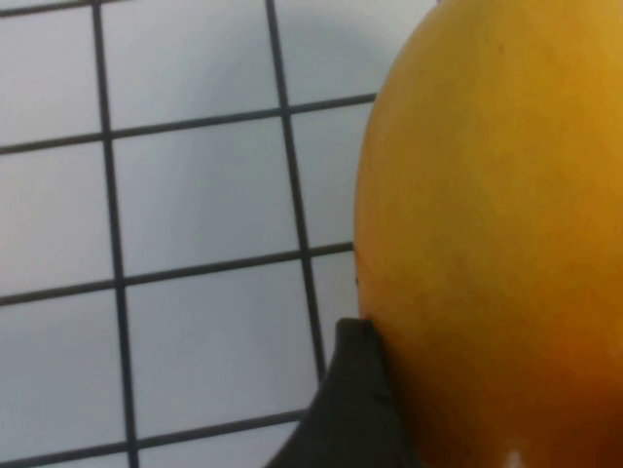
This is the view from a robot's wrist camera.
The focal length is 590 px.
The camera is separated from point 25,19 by 23.2 cm.
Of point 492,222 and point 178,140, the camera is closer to point 492,222.
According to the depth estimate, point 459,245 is 8.2 cm from the camera.
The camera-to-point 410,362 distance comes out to 9.3 cm.
